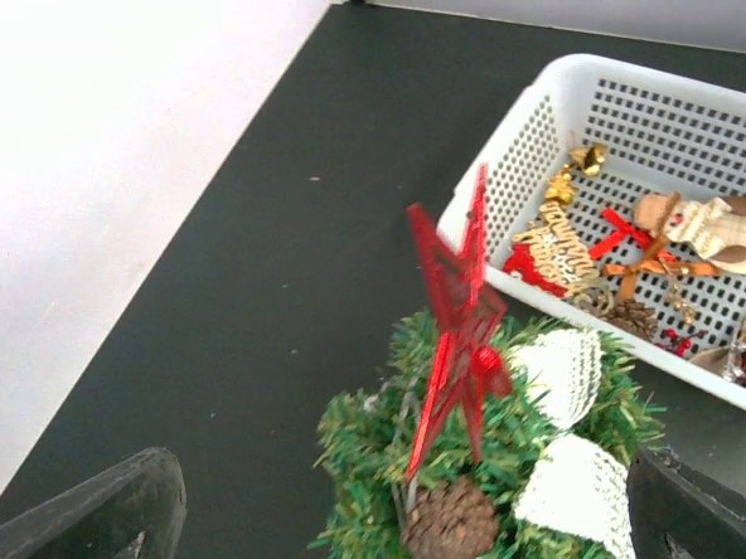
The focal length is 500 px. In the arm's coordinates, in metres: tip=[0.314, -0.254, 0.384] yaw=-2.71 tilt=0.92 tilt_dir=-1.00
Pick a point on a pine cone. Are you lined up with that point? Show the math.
Pine cone: pixel (451, 525)
Going straight down, the gripper lands at: (461, 515)
Offset right in the picture: about -0.005 m
Offset up in the picture: about -0.003 m
Picture right, in the arm's axes = (cos(yaw), sin(yaw)) = (cos(-2.71), sin(-2.71)) = (-0.908, -0.418)
Picture up, in the arm's axes = (-sin(yaw), cos(yaw)) = (0.418, -0.908)
Move = offset right * picture right + offset up * picture up = -0.005 * (-0.908, -0.418) + (-0.003) * (0.418, -0.908) = (0.003, 0.005) m
New position = tip + move = (0.314, -0.254) + (0.003, 0.005) = (0.317, -0.249) m
Distance to move = sqrt(0.003^2 + 0.005^2) = 0.006 m
Lined up (within 0.02 m)? 0.006 < 0.02, so yes
